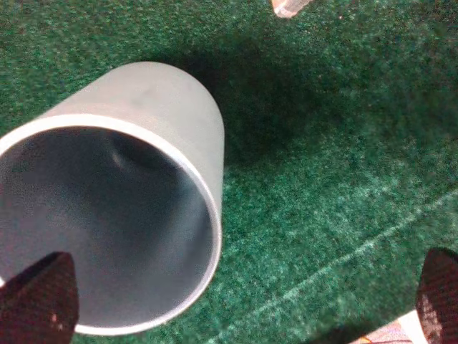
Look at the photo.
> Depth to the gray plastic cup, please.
approx. 21.6 centimeters
